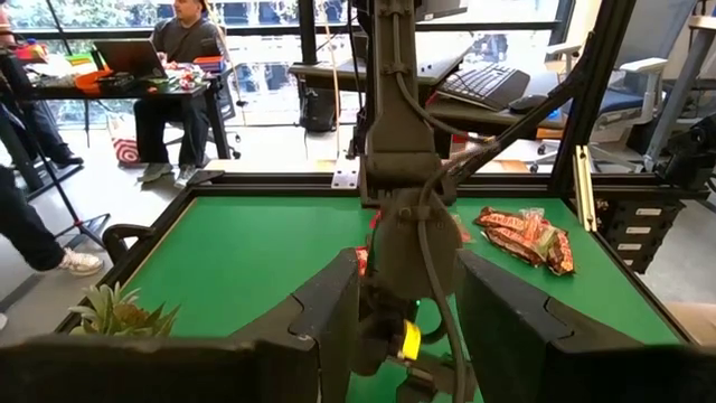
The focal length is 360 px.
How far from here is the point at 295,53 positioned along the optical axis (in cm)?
317.6

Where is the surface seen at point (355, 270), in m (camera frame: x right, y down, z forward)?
(-0.001, 0.016, 0.091)

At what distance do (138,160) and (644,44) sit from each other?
334.8 cm

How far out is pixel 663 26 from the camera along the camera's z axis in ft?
6.726

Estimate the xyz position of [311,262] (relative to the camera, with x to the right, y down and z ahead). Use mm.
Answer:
(-74, 86, 545)

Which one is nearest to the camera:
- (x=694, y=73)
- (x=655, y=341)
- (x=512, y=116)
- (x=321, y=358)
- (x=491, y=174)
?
(x=321, y=358)

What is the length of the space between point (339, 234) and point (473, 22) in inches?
122.79

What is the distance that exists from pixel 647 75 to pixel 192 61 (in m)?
2.636

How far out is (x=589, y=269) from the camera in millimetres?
524

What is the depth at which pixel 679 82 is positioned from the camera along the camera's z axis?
84.88 inches

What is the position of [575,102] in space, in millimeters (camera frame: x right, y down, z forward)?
(359, -172, 601)

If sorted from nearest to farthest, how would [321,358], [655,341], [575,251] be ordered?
[321,358] < [655,341] < [575,251]

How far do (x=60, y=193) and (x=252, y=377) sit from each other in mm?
2549

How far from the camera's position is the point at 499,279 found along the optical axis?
8.1 cm

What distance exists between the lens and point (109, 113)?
112.81 inches

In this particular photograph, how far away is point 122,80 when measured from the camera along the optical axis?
1.771 meters

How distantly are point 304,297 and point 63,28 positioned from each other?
387.2 centimetres

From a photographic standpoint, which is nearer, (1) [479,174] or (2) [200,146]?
(1) [479,174]

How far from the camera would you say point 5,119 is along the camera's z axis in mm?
2161

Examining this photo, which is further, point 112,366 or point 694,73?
point 694,73

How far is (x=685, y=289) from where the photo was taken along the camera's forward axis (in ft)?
5.306

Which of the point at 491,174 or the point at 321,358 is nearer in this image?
the point at 321,358

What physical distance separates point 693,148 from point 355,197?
0.621 metres
